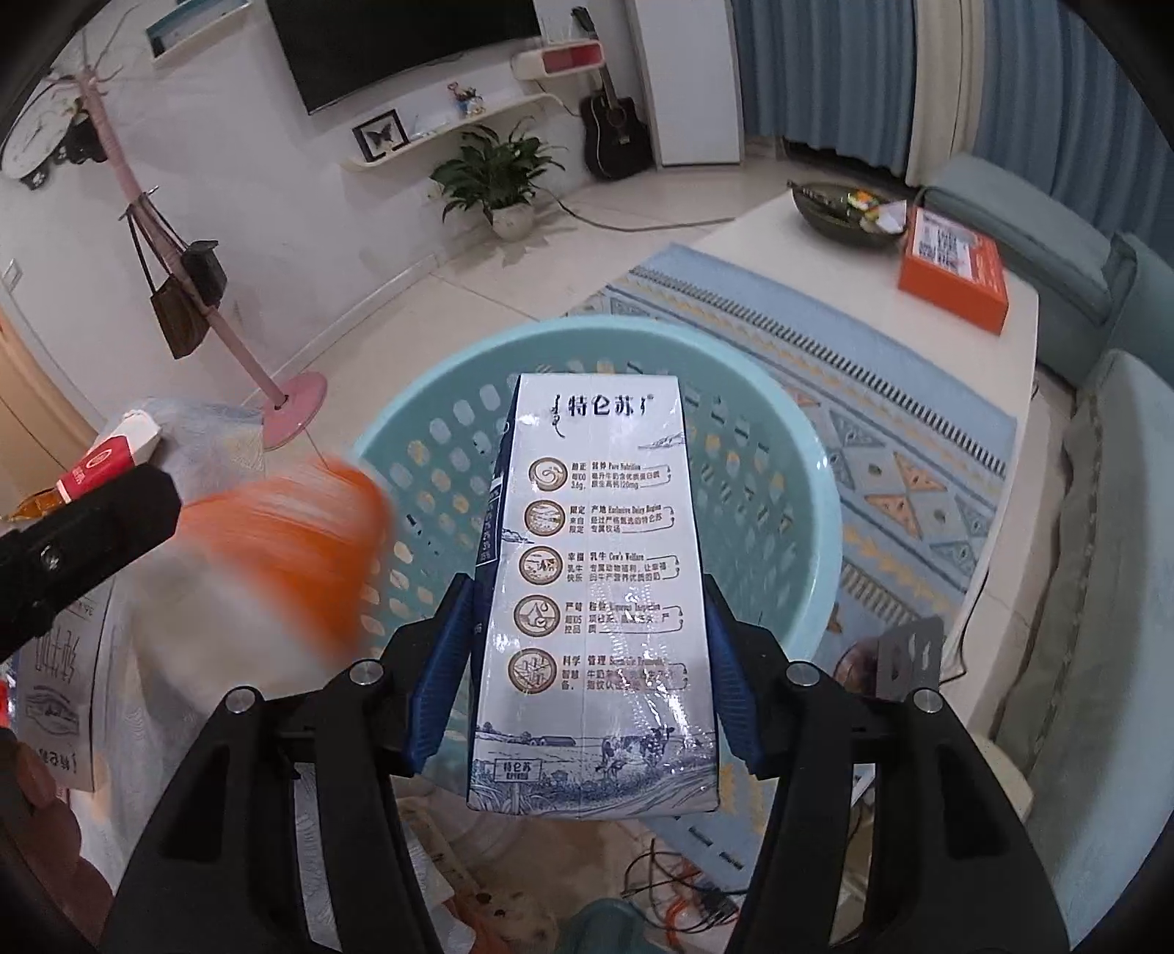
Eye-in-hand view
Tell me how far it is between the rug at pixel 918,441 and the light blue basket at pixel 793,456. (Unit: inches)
About 16.2 inches
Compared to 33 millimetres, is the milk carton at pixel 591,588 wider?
Yes
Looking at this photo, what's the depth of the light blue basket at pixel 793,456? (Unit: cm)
About 19.8 centimetres
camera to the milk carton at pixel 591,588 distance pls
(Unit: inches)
About 4.4 inches
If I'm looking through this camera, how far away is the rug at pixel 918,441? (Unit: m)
About 0.455 metres
